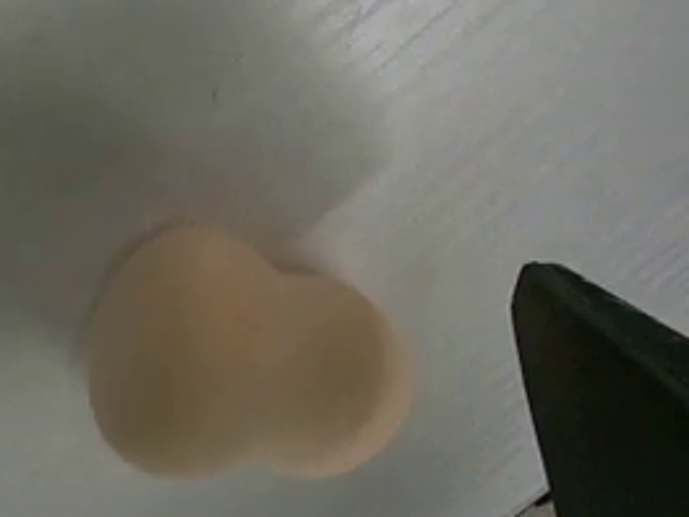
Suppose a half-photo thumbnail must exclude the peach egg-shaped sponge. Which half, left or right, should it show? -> right
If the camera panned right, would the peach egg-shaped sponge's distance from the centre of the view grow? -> yes
